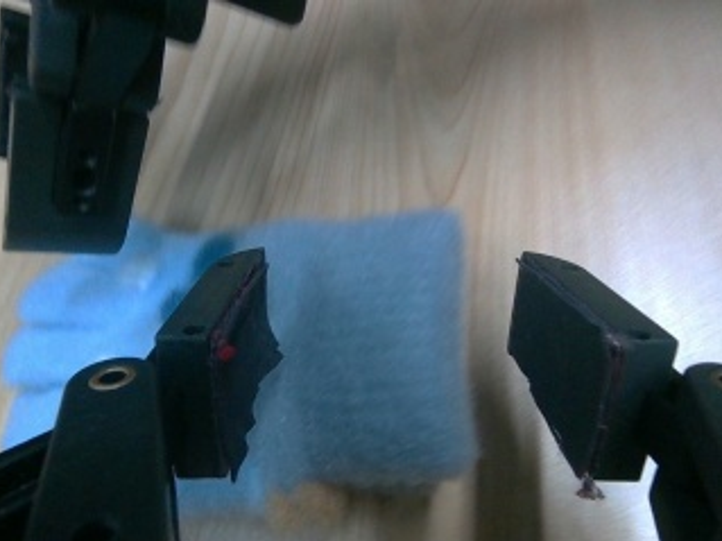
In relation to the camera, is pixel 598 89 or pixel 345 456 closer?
pixel 345 456

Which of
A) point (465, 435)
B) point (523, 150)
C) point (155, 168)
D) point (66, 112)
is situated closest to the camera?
point (66, 112)

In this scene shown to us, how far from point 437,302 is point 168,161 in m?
0.124

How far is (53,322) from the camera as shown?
5.05 inches

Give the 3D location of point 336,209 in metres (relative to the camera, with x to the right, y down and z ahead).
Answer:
(-0.008, -0.019, 0.156)

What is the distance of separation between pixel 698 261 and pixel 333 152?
110 millimetres

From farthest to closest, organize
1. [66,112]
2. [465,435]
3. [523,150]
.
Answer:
[523,150] > [465,435] > [66,112]

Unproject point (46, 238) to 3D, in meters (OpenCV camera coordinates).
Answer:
(-0.065, -0.007, 0.098)

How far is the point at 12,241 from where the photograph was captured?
9.7cm

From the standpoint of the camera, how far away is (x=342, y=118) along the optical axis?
0.174 meters

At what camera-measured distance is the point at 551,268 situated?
0.090 metres

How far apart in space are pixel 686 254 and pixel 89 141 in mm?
138

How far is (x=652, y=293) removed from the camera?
12.3cm

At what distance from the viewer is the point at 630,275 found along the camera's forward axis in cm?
12.6

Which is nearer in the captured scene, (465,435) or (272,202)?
(465,435)

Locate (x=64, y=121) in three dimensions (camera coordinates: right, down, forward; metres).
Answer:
(-0.053, -0.027, 0.085)

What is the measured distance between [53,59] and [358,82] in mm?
122

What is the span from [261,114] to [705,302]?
152 mm

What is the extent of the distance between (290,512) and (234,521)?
0.014m

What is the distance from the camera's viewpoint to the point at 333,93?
0.593ft

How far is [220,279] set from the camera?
8.6 cm

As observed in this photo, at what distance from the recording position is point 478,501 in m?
0.110
